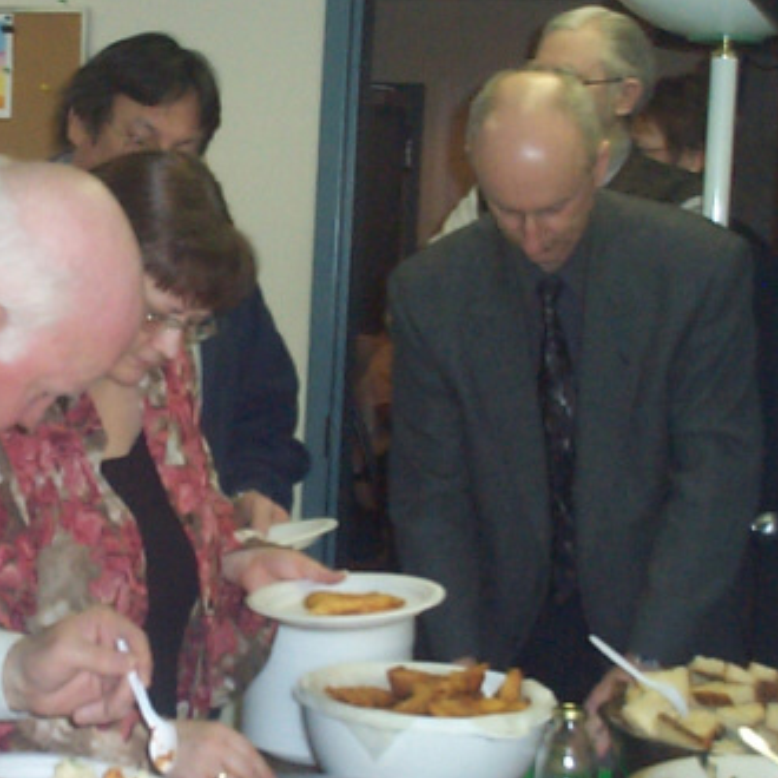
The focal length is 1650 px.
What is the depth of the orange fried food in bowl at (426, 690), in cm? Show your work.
Edge pixels: (325, 690), (523, 692)
Real size ≈ 21.5 cm
Apparent size = √((523 - 325)² + (692 - 690)²) = 198 px
Depth = focal length × real size / apparent size = 1650 × 21.5 / 198 = 179.2 cm
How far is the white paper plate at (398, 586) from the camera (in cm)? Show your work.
Edge pixels: (247, 600), (442, 600)
Real size ≈ 23.7 cm
Apparent size = 442 - 247 = 195 px
Depth = focal length × real size / apparent size = 1650 × 23.7 / 195 = 200.5 cm
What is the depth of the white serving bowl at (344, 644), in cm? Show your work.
Edge pixels: (246, 599), (443, 599)
Real size ≈ 23.5 cm
Apparent size = 443 - 246 = 197 px
Depth = focal length × real size / apparent size = 1650 × 23.5 / 197 = 196.8 cm
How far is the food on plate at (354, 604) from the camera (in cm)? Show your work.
Edge pixels: (303, 603), (405, 603)
Real size ≈ 12.0 cm
Apparent size = 405 - 303 = 102 px
Depth = focal length × real size / apparent size = 1650 × 12.0 / 102 = 194.1 cm
